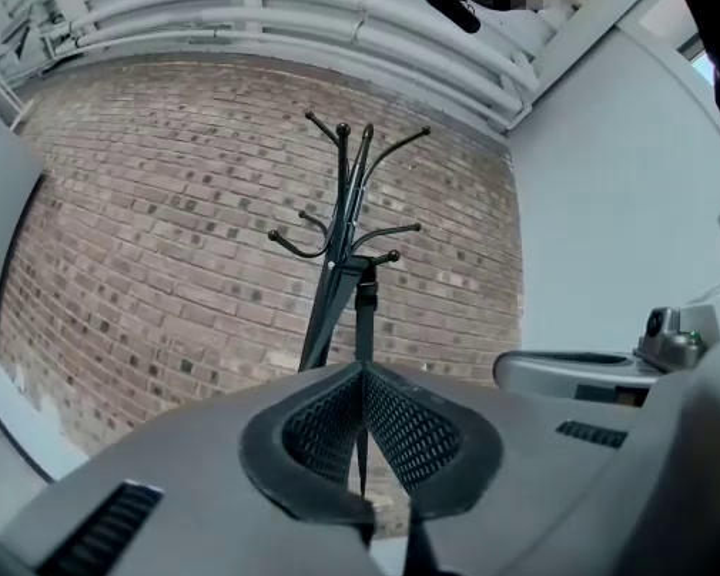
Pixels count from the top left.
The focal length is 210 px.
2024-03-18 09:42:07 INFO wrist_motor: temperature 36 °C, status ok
- Between the surface at [508, 136] and the rack at [351, 225], how far is it? Reply in plain English.
- About 1.574 m, straight-line.
- Estimate the distance from the camera to the surface at [250, 129]. Reply in plain English.
- Maybe 0.705 m.
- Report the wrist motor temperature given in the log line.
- 36 °C
- the depth at the surface at [357, 234]? Reply in plain English.
- Around 0.759 m.
- Looking at this photo, what's the depth of the rack at [351, 225]? Reply in plain English.
- Depth: 0.427 m.
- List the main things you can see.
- Coat stand, brick wall, white pipes, pale wall, grey gripper with black textured pads
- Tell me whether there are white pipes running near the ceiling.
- Yes, white pipes run along the top of the wall.
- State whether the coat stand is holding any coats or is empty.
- Empty of coats
